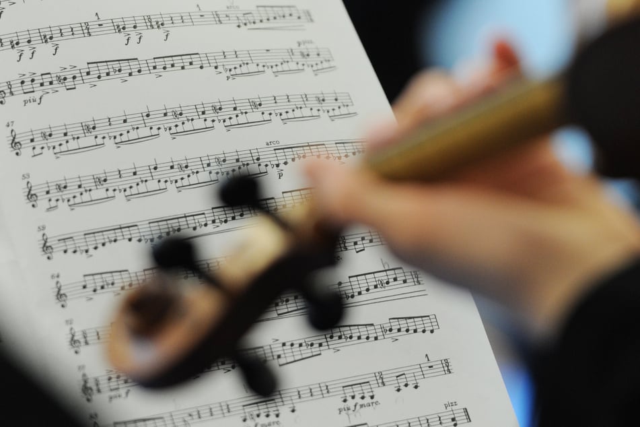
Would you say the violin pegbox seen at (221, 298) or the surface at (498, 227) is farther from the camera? the violin pegbox seen at (221, 298)
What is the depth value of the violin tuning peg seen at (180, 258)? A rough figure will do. 42cm
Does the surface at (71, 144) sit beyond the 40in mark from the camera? no
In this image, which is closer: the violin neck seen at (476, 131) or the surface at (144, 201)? the violin neck seen at (476, 131)
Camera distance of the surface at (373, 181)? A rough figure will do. 35cm
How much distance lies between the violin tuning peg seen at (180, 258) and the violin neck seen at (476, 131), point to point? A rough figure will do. 14cm
